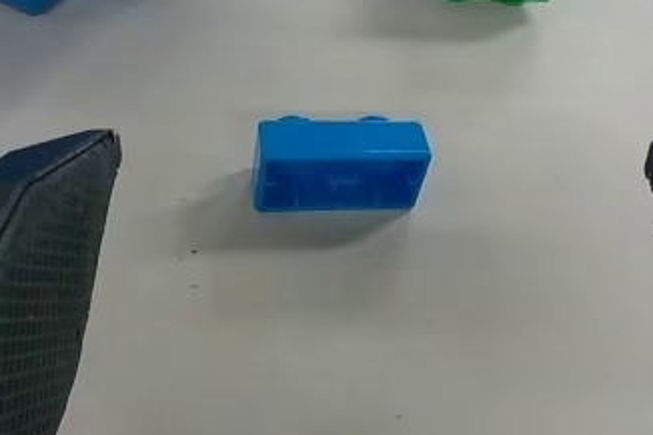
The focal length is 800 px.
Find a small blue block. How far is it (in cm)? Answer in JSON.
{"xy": [315, 165], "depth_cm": 14.5}
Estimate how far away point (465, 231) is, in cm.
15.5
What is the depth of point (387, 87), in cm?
18.4
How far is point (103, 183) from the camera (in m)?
0.098
